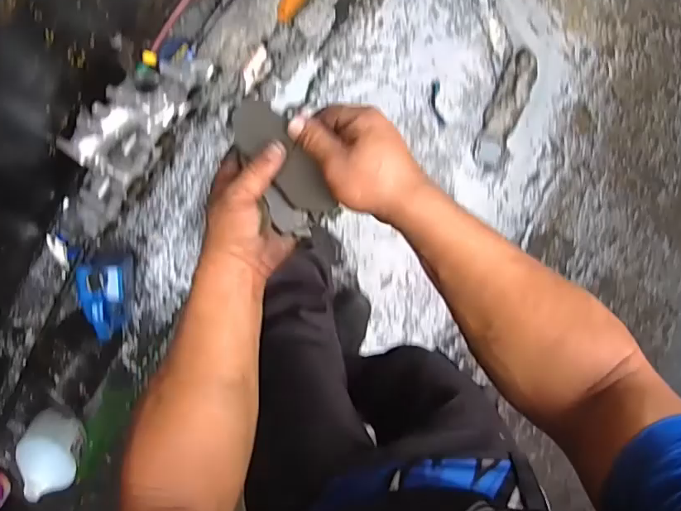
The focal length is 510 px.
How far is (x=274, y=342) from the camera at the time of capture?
29.21 inches

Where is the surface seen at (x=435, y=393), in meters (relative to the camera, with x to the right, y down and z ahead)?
(0.135, 0.196, 0.695)

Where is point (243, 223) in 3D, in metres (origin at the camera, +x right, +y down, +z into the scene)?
(-0.079, -0.026, 0.409)

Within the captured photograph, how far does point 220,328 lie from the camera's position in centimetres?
40.9

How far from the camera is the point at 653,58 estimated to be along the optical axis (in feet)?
4.203

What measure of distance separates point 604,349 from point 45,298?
1.134 metres

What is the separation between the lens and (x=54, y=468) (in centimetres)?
93.5

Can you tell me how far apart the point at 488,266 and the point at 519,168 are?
3.221 ft

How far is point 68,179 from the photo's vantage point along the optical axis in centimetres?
98.5

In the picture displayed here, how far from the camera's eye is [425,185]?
382 mm

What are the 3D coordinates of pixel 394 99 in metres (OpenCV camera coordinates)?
(0.129, -0.361, 1.148)

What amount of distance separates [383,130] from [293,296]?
0.514 metres

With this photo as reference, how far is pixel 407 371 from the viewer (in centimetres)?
77.6

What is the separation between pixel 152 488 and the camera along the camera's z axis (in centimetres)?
32.5

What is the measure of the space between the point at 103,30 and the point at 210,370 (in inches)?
25.02

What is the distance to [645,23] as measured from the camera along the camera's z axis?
1255 mm
